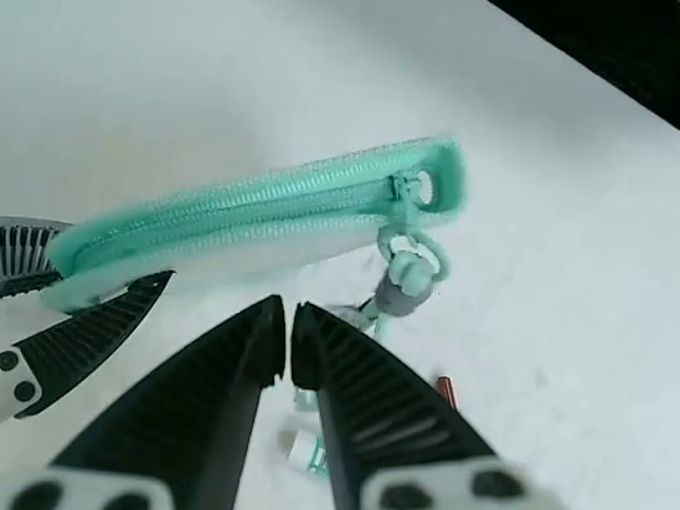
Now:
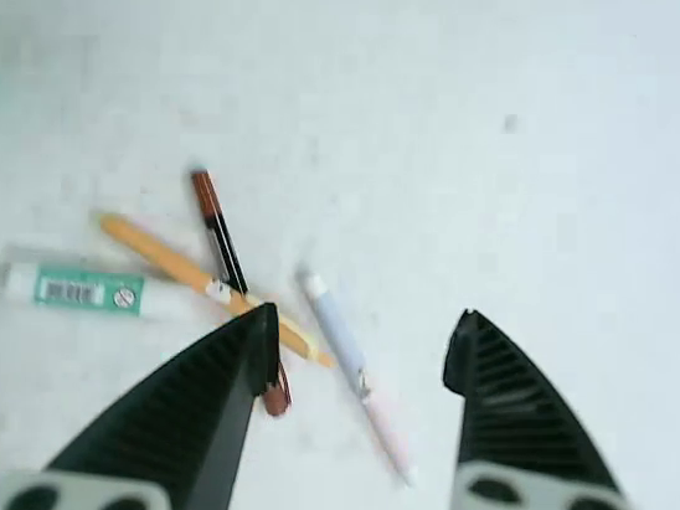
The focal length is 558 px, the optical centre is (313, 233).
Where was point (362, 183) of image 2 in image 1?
[569, 395]
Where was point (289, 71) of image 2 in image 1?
[508, 287]
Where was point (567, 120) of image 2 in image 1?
out of view
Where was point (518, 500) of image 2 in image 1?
on the gripper
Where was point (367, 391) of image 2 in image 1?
out of view
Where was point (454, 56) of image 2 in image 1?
[654, 293]
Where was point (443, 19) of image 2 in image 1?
[643, 260]
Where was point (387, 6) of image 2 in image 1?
[593, 244]
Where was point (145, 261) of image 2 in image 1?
hidden
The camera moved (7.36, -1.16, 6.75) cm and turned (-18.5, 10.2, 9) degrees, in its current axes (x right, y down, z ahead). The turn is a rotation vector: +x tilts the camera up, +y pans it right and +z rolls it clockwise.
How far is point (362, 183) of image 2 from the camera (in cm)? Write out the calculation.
In image 1: (569, 395)
Lens distortion: small
Corrected for the turn = (569, 395) rotated by (18.5, -10.2, -9) degrees = (457, 176)
Disparity in x = 457 - 362 = 95 px
Pixels from centre = 457 - 313 = 144 px
Depth = (focal length · move right - pixels from centre · move ahead) / disparity = (558 · 7.36 - 144 · 6.75) / 95 = (4106.88 - 972) / 95 = 3134.88 / 95 = 33.0 cm
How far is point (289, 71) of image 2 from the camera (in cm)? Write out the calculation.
In image 1: (508, 287)
Lens distortion: small
Corrected for the turn = (508, 287) rotated by (18.5, -10.2, -9) degrees = (397, 83)
Disparity in x = 397 - 289 = 108 px
Pixels from centre = 397 - 313 = 84 px
Depth = (focal length · move right - pixels from centre · move ahead) / disparity = (558 · 7.36 - 84 · 6.75) / 108 = (4106.88 - 567) / 108 = 3539.88 / 108 = 32.8 cm
